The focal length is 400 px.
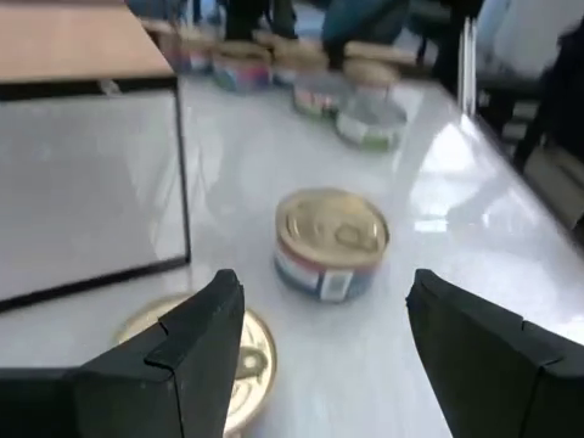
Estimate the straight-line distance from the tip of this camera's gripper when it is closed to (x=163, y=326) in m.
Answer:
0.050

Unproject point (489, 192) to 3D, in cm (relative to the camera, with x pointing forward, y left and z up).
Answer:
(44.8, -22.5, 3.0)

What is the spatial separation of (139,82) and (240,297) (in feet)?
0.526

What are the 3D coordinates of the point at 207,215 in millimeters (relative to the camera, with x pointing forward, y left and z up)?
(354, 76, 3)

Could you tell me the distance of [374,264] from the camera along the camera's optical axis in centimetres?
27.4

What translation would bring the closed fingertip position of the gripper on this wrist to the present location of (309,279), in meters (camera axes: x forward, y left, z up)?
(0.171, -0.003, -0.023)

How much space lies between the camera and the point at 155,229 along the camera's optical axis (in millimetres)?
330

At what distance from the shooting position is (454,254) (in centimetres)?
35.7

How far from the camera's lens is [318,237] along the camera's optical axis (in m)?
0.281

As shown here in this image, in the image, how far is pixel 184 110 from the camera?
1.664 feet

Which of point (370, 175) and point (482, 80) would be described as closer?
point (370, 175)

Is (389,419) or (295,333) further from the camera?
(295,333)

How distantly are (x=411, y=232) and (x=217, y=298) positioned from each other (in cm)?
31.7

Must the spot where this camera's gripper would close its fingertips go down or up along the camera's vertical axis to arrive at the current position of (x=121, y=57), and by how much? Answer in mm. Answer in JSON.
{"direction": "up", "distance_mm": 107}

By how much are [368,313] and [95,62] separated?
236 millimetres

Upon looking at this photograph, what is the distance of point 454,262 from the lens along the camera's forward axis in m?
0.350

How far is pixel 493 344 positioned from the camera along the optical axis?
6.8 centimetres

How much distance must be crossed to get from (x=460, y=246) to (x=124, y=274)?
0.292m

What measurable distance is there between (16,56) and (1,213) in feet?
0.590

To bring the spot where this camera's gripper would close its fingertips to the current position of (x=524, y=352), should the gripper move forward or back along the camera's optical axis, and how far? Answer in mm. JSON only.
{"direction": "back", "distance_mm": 48}

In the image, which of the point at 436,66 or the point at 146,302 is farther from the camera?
the point at 436,66

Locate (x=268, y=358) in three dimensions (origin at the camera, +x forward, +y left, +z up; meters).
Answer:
(0.213, 0.013, -0.076)

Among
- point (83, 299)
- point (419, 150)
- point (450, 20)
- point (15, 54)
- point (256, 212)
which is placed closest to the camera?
point (15, 54)

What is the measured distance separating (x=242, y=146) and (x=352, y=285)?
0.785 ft

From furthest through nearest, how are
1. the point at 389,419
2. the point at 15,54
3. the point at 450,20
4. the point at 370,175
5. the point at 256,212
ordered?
the point at 450,20 > the point at 370,175 > the point at 256,212 > the point at 389,419 > the point at 15,54

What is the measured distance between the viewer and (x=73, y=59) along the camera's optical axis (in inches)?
7.93

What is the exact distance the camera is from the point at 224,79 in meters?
0.564
